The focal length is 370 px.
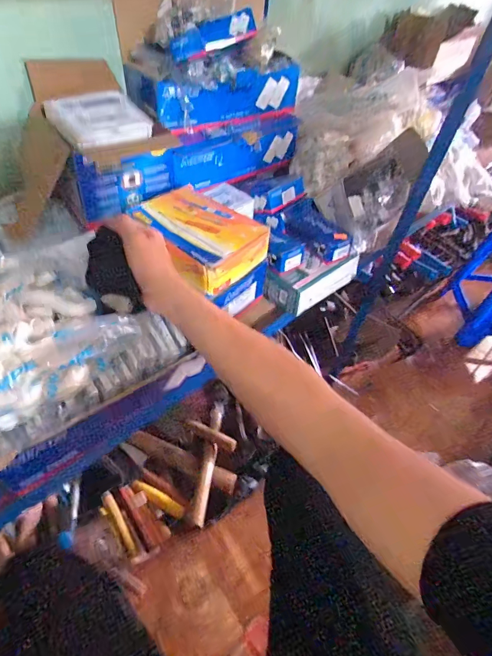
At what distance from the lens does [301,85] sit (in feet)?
3.088

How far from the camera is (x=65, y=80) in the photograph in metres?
0.597

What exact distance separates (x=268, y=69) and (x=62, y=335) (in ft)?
1.981

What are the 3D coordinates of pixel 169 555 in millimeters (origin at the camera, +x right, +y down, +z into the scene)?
(-209, 617, 994)

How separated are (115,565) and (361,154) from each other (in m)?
0.997

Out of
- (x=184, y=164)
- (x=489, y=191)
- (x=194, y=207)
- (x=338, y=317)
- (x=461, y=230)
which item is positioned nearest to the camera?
(x=194, y=207)

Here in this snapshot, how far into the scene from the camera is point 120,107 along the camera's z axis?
0.548 m

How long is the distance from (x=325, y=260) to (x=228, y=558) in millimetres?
850

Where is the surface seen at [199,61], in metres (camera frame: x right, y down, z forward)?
(-0.075, -0.425, 0.585)

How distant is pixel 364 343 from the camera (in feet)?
4.321

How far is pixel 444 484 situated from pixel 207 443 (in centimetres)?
69.3

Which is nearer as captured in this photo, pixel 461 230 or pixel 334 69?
pixel 334 69

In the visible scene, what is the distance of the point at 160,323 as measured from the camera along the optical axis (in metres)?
0.491

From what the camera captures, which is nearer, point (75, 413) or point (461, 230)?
point (75, 413)

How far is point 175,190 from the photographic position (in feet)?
1.947

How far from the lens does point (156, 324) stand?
1.607 feet

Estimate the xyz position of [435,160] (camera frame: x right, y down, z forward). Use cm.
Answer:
(32.2, -28.4, 62.1)

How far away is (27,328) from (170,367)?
0.166 meters

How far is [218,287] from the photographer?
19.91 inches

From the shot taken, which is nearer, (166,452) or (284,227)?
(284,227)

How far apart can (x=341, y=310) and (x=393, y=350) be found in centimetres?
26.1

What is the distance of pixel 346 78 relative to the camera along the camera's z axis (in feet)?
3.360

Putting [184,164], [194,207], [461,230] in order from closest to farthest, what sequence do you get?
[194,207]
[184,164]
[461,230]
